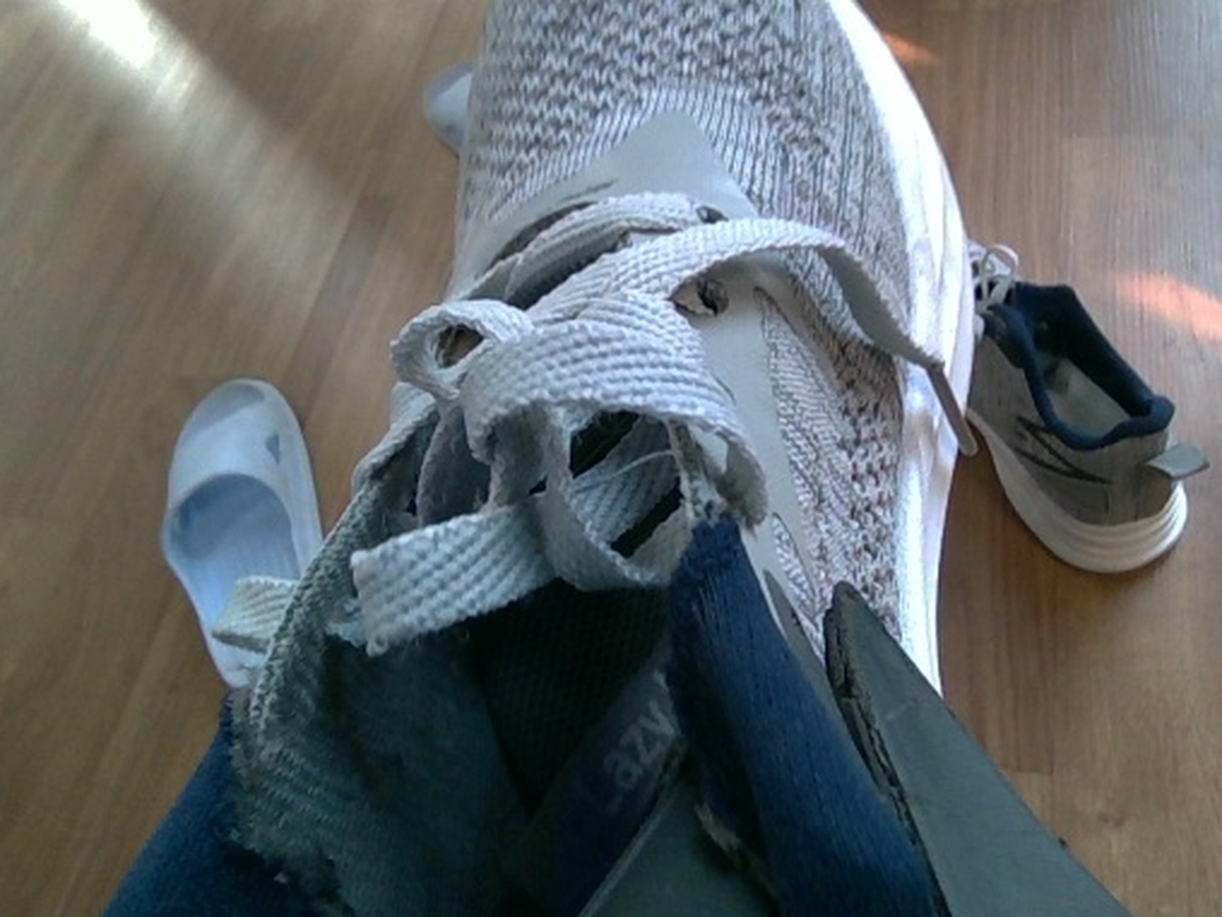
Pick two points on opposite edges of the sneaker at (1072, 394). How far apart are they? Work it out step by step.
Real size ≈ 9.0 cm
Edge pixels: (995, 463), (1118, 355)
Size in the image = √((1118 − 995)² + (463 − 355)²) = 164 px
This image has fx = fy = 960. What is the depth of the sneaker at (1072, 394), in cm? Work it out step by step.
Depth = focal length × real size ÷ size in the image = 960 × 9.0 ÷ 164 = 52.7 cm
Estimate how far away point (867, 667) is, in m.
0.078
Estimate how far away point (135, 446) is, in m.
0.746
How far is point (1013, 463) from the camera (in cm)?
53.9
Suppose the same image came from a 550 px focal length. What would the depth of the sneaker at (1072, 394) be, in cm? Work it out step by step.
Depth = focal length × real size ÷ size in the image = 550 × 9.0 ÷ 164 = 30.2 cm
